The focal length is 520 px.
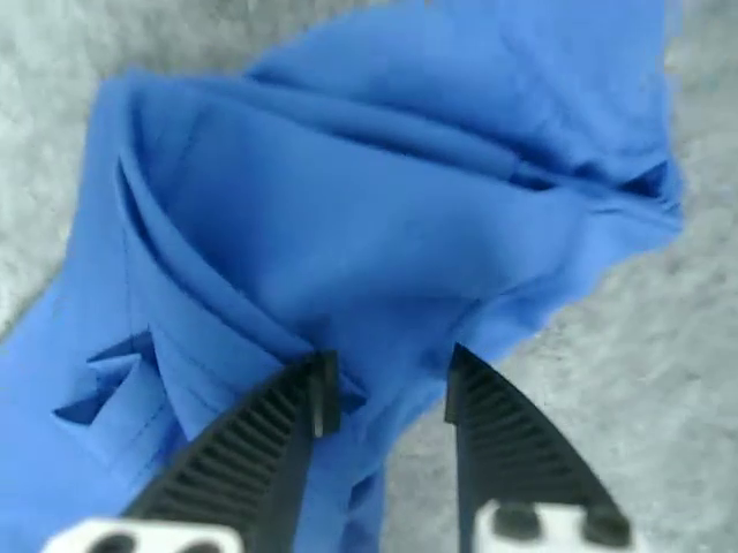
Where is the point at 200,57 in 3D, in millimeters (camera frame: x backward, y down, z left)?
(-132, -56, 42)

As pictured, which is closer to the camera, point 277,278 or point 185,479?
point 185,479

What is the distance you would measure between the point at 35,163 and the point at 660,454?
19.0 cm

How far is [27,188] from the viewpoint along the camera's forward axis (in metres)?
0.140

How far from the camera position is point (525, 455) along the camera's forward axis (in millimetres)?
92

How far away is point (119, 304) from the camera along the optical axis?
12.8 centimetres

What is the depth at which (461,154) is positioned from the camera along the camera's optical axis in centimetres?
12.2

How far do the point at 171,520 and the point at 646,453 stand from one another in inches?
5.15

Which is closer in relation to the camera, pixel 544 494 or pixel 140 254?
pixel 544 494

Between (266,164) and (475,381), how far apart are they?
0.069m

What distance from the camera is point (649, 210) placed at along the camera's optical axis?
0.401ft

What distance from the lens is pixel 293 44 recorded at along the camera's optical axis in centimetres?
11.8

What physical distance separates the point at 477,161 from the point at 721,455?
0.365ft

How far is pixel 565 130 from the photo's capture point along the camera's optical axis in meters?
0.126

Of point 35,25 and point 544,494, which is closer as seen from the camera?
point 544,494

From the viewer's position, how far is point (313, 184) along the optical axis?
122 millimetres

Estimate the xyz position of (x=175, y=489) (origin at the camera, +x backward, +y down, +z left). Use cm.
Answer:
(-8.2, 3.3, 3.0)
